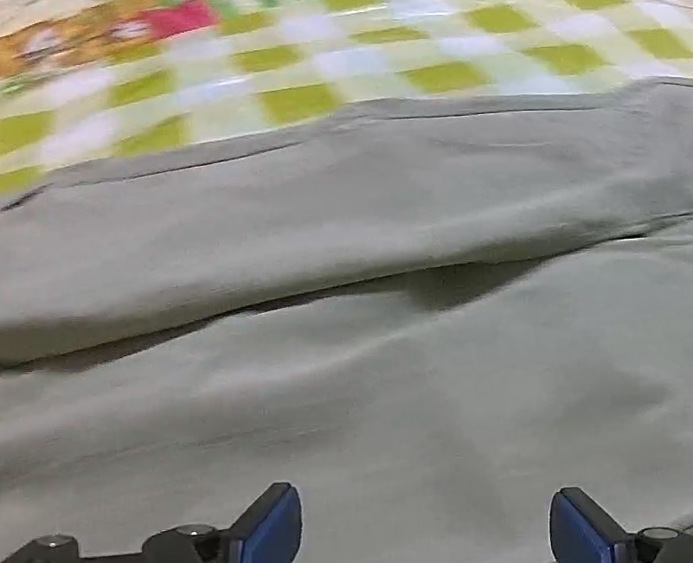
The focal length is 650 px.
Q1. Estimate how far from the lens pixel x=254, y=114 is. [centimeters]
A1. 43 cm

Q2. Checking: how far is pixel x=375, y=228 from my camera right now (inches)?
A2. 12 in

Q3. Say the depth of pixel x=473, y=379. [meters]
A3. 0.22 m

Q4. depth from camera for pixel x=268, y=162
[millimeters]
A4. 371 mm

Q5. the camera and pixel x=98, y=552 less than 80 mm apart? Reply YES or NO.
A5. NO

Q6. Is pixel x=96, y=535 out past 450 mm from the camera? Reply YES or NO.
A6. NO

